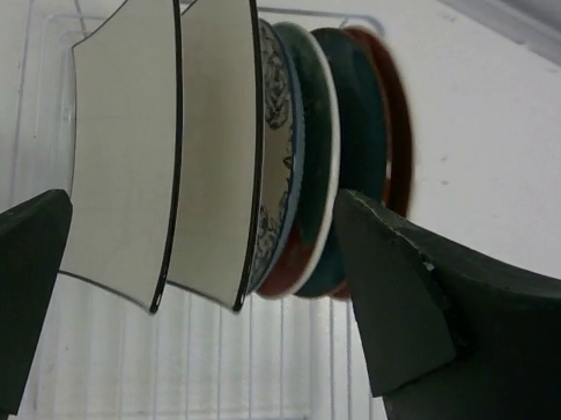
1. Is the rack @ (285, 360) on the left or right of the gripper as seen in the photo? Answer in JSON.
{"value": "right"}
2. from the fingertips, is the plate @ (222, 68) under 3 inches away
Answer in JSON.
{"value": false}
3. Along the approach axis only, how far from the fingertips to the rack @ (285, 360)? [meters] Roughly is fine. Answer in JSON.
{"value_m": 0.04}
